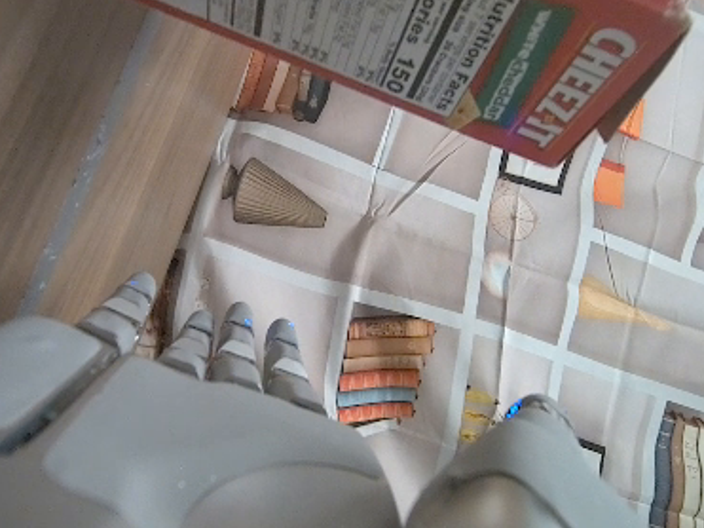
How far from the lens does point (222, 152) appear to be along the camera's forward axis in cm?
49.9

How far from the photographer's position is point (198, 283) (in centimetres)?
46.8

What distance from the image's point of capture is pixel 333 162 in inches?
21.46

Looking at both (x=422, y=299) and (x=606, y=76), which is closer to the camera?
(x=606, y=76)

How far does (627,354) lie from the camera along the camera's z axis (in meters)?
0.626

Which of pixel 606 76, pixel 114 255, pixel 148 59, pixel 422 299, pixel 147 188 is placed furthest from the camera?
pixel 422 299

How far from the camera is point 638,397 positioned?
0.626 metres

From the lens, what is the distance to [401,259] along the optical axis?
21.81 inches

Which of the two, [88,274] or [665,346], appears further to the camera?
[665,346]

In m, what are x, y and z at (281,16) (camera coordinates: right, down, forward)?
(-0.022, -0.069, 0.129)

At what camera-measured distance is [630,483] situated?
0.610 m

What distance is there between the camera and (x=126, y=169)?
26.0cm

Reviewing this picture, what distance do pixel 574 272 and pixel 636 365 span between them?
0.478ft

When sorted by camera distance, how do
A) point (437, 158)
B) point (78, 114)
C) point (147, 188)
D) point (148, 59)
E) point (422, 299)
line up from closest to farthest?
point (78, 114)
point (148, 59)
point (147, 188)
point (422, 299)
point (437, 158)

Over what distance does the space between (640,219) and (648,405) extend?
232mm

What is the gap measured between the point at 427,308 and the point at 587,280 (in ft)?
0.741

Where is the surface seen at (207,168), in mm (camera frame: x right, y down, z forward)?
(-173, -105, 484)

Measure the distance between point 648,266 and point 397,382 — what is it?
380mm

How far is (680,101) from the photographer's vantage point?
2.298 ft

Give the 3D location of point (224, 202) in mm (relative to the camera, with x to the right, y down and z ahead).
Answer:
(-153, -68, 487)

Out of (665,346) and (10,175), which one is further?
(665,346)

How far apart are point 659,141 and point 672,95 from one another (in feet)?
0.225

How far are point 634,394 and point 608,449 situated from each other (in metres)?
0.077
